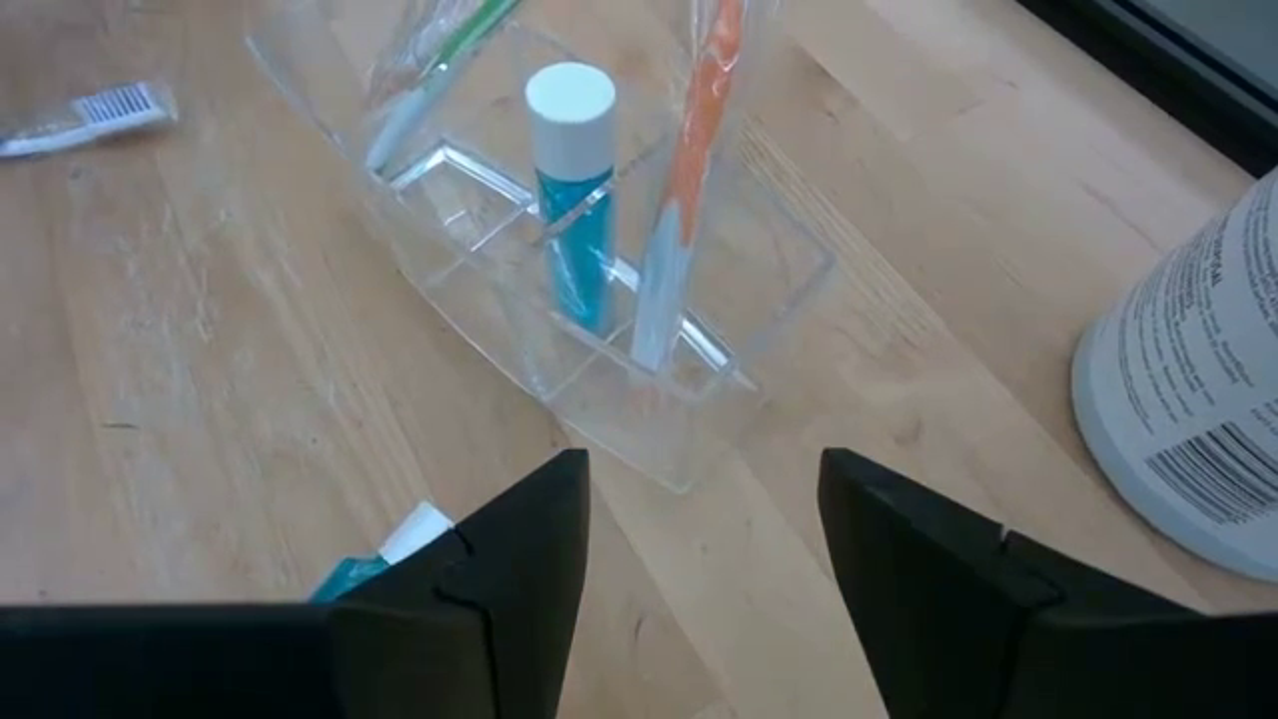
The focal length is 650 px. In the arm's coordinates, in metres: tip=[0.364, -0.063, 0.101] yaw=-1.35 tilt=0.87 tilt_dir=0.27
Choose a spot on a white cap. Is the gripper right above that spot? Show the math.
White cap: at (570, 90)
Where the gripper would land: (695, 584)
Offset right in the picture ≈ -0.028 m
Offset up in the picture ≈ 0.098 m
Picture right, in the arm's axes = (cos(yaw), sin(yaw)) = (cos(-1.35), sin(-1.35)) = (0.219, -0.976)
Picture up, in the arm's axes = (-sin(yaw), cos(yaw)) = (0.976, 0.219)
Move = offset right · picture right + offset up · picture up = -0.028 · (0.219, -0.976) + 0.098 · (0.976, 0.219) = (0.090, 0.049) m
Target = tip + move = (0.364, -0.063) + (0.090, 0.049) = (0.454, -0.014) m
Length of the move = √(0.090² + 0.049²) = 0.102 m
Lined up (within 0.02 m)? 0.102 ≥ 0.02, so no
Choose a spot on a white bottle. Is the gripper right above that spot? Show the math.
White bottle: at (1179, 356)
Where the gripper would land: (695, 584)
Offset right in the picture ≈ 0.133 m
Offset up in the picture ≈ 0.050 m
Picture right, in the arm's axes = (cos(yaw), sin(yaw)) = (cos(-1.35), sin(-1.35)) = (0.219, -0.976)
Picture up, in the arm's axes = (-sin(yaw), cos(yaw)) = (0.976, 0.219)
Move = offset right · picture right + offset up · picture up = 0.133 · (0.219, -0.976) + 0.050 · (0.976, 0.219) = (0.078, -0.119) m
Target = tip + move = (0.364, -0.063) + (0.078, -0.119) = (0.442, -0.182) m
Length of the move = √(0.078² + (-0.119)²) = 0.142 m
Lined up (within 0.02 m)? 0.142 ≥ 0.02, so no
